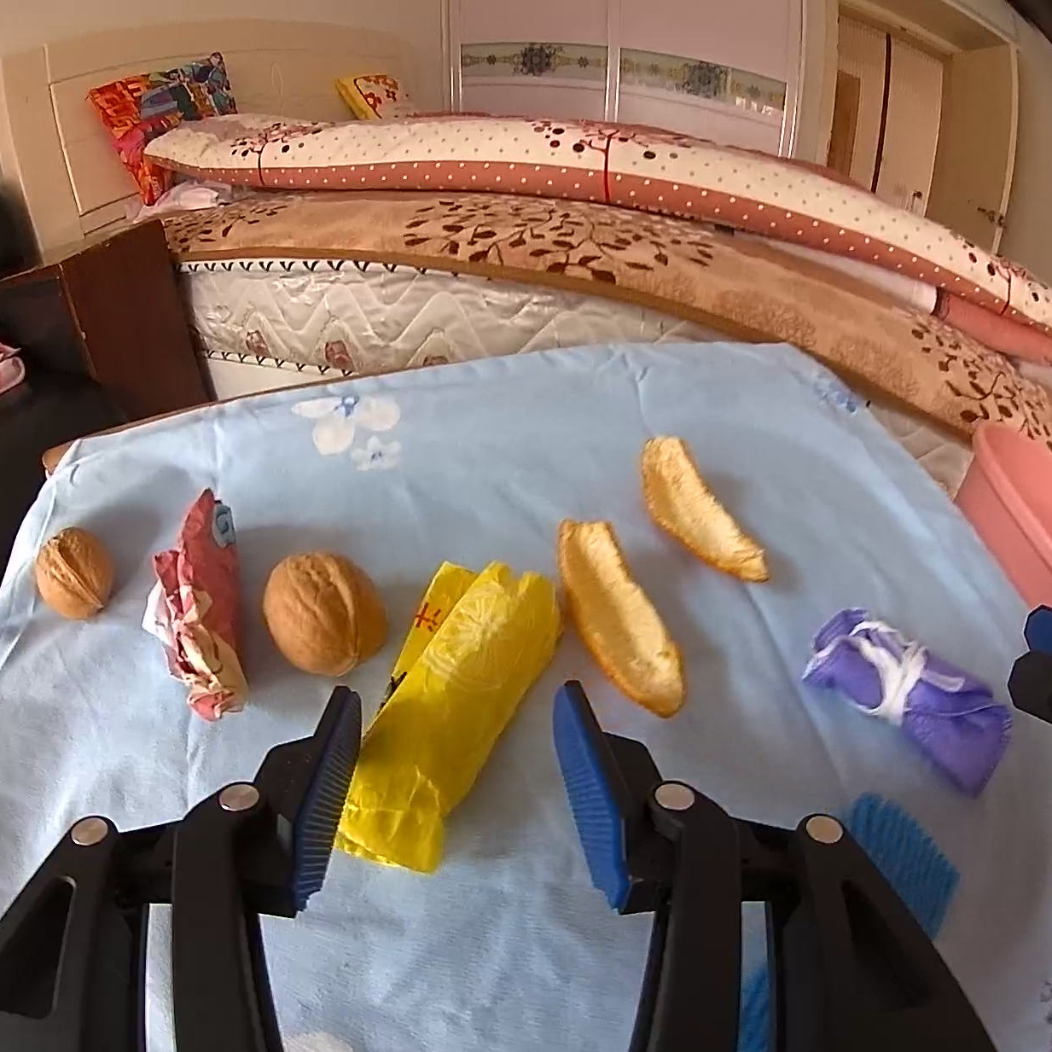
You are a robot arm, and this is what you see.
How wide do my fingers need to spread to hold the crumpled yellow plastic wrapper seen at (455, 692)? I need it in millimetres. 33 millimetres.
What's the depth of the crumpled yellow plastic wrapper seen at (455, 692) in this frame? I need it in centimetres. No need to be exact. 13 centimetres.
